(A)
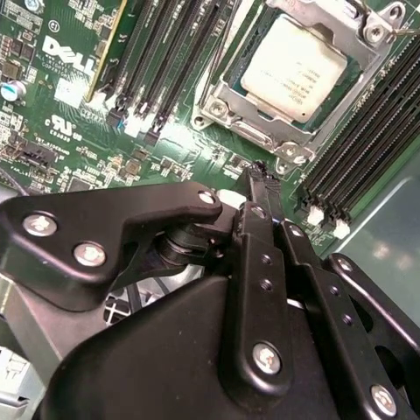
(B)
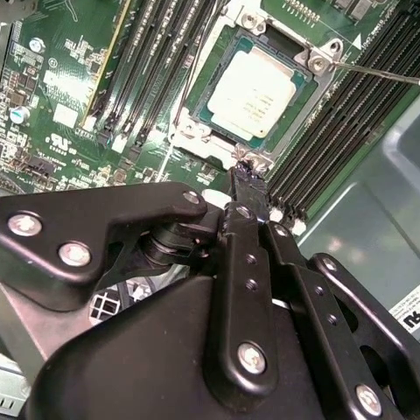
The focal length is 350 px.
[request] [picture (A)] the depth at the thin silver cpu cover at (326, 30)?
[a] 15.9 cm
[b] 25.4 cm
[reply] [a] 15.9 cm
